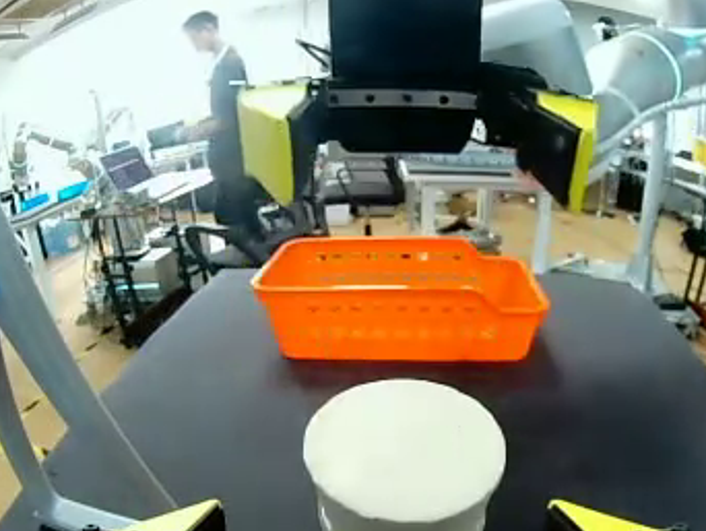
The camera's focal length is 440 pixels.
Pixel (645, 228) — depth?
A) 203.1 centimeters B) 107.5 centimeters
A
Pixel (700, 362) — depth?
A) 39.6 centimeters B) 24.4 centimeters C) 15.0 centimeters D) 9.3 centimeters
A
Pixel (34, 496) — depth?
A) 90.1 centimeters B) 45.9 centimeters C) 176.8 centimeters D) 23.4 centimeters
D
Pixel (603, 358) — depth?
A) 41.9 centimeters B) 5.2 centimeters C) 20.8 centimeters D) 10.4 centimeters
A
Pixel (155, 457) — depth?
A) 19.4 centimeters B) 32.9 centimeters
B
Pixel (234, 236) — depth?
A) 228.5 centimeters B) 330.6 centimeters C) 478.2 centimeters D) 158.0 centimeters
D
